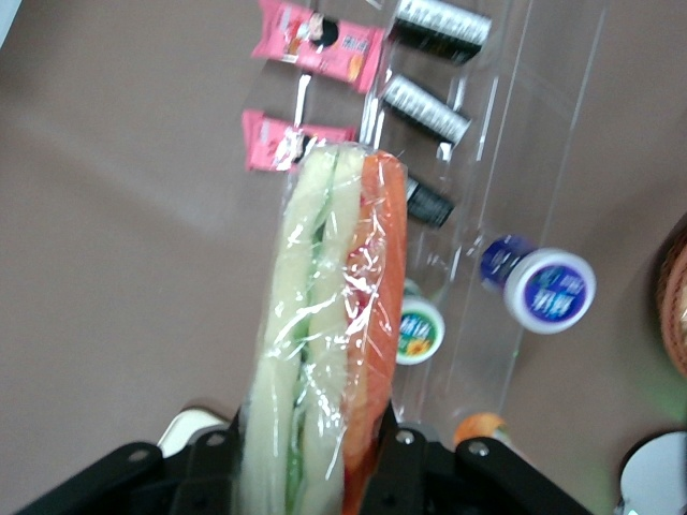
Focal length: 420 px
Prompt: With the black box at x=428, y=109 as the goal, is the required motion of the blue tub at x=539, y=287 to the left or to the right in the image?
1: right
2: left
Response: 2

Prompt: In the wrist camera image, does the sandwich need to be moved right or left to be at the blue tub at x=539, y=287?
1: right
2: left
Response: 1

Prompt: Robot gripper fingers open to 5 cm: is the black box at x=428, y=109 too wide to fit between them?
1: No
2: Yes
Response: 1

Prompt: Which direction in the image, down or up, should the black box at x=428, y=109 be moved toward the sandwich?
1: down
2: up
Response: 1

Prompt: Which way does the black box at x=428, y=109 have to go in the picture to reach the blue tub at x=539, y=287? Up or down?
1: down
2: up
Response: 1

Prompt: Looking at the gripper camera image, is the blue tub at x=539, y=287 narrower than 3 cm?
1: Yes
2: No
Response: 2

